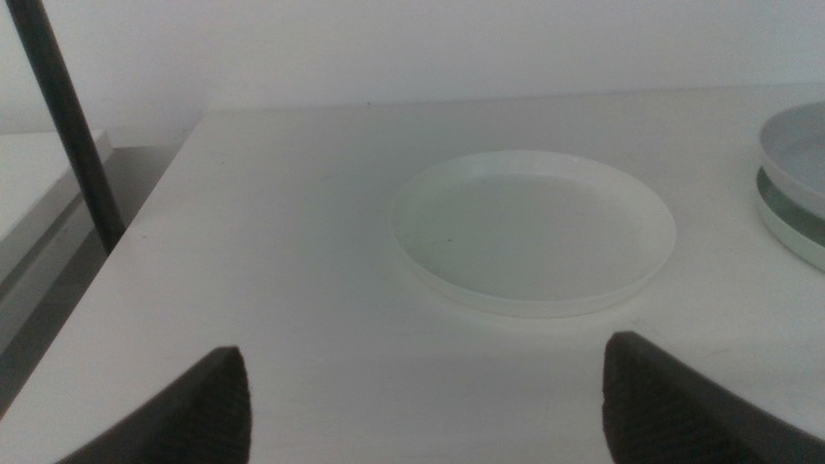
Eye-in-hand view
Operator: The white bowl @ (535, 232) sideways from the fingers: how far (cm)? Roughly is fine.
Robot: Just about 8 cm right.
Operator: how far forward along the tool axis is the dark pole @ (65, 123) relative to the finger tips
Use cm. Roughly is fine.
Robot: Looks like 31 cm.
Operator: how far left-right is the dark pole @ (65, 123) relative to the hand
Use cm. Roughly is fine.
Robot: 24 cm left, approximately.
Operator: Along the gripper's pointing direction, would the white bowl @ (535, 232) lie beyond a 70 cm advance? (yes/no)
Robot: no
